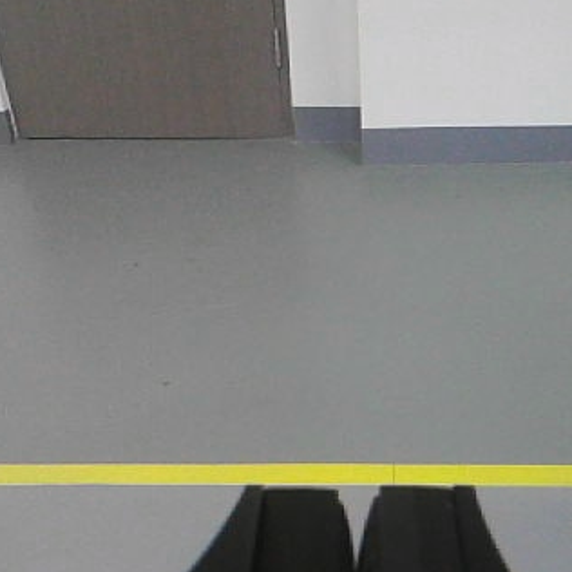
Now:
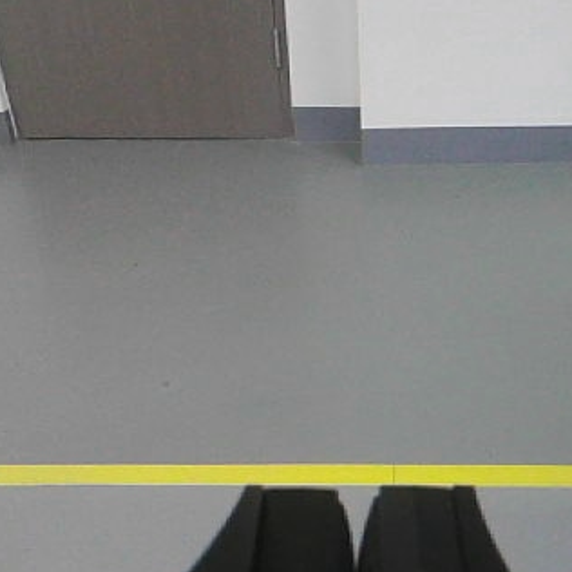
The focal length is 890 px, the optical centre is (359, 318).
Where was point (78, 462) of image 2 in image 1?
[79, 461]
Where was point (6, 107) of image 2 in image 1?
[6, 107]
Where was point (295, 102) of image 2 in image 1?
[296, 101]
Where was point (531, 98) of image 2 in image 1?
[531, 98]
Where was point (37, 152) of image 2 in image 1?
[37, 152]
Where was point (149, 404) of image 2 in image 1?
[149, 404]
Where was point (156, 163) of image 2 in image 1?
[157, 163]
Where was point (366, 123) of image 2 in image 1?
[366, 123]
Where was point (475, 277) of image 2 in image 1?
[475, 277]
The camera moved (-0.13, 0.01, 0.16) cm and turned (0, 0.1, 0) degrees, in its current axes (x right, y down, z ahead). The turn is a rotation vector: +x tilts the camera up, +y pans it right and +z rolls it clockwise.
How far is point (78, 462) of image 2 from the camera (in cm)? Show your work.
Same point in image 1: (79, 461)
Lens distortion: small
Without the rotation = (79, 461) rotated by (0, -0.1, 0) degrees = (77, 461)
Disparity in x = 77 − 78 = -1 px, too small to triangulate
Depth ≈ 153.6 cm
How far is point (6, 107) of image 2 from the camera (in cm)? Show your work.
Same point in image 1: (6, 107)
Lens distortion: small
Without the rotation = (6, 107) rotated by (0, -0.1, 0) degrees = (4, 107)
Disparity in x = 4 − 6 = -2 px, too small to triangulate
Depth ≈ 295.8 cm
